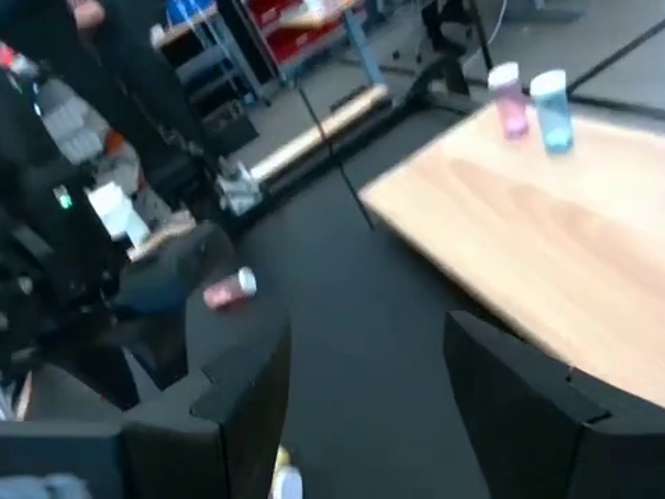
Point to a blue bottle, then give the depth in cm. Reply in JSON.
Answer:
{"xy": [553, 108], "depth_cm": 37.6}

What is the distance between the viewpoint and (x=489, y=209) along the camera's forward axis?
38.3 centimetres

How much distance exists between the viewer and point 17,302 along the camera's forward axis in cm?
18.8

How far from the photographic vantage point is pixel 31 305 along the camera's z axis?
195 mm

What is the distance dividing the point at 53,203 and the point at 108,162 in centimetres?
286.8

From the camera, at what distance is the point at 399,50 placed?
3413 millimetres

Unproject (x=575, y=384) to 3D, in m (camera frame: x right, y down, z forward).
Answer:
(0.037, 0.020, 0.068)

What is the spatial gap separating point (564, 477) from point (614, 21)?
3.084 meters

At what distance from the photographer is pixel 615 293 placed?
27.5cm

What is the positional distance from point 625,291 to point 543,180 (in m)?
0.134

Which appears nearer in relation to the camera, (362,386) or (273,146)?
(362,386)

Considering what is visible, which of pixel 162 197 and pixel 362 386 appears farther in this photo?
pixel 162 197

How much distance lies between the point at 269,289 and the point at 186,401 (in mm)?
466

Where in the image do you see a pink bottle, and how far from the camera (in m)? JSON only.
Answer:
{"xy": [507, 101], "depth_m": 0.427}

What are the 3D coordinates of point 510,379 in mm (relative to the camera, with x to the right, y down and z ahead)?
(30, 22, 75)

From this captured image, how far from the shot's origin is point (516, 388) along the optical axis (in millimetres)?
74

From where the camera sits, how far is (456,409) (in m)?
0.310

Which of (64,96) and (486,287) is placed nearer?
(486,287)

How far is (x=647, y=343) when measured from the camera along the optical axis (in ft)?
0.804
